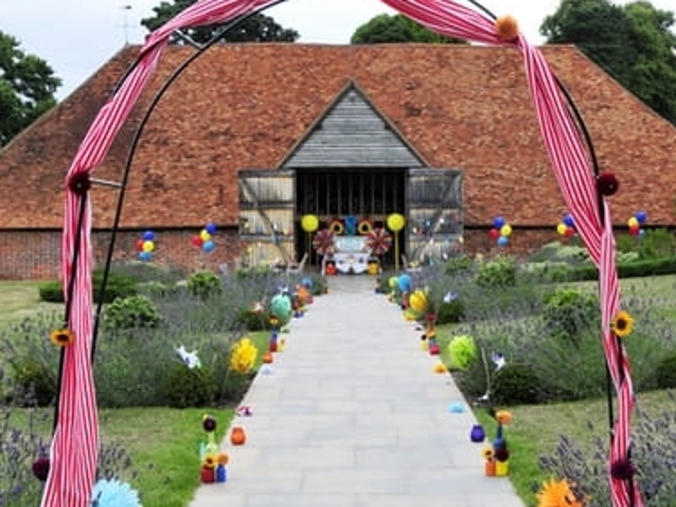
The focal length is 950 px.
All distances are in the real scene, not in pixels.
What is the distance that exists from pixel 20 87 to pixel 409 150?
83.8ft

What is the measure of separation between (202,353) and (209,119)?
2158 centimetres

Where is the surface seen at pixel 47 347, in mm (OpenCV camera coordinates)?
(-3181, 1037, 10502)

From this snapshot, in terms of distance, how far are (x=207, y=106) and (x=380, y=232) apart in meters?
7.63

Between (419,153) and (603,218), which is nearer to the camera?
(603,218)

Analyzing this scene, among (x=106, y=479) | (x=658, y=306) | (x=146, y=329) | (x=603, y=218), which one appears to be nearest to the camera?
(x=603, y=218)

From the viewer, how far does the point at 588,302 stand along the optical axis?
420 inches

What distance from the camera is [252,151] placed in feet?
101

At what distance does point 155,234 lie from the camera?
1139 inches

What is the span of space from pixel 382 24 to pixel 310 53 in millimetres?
17782

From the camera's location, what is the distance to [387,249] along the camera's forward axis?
96.7ft

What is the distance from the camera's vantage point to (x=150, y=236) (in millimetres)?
21870

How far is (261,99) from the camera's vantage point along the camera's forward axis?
105 ft

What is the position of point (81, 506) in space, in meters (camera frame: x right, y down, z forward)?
(-1.04, 1.02, 3.86)

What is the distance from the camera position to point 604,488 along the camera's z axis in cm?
489

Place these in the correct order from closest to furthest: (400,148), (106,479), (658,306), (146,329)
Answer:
(106,479)
(146,329)
(658,306)
(400,148)

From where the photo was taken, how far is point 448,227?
2825 centimetres

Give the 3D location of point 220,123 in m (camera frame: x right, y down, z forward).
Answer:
(-3.85, -4.26, 31.47)

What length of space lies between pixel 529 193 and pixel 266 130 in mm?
8676

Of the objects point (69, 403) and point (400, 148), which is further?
point (400, 148)

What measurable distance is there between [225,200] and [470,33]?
2606 cm

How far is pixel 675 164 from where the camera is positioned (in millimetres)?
31038

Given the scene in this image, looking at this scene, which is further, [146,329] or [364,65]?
[364,65]
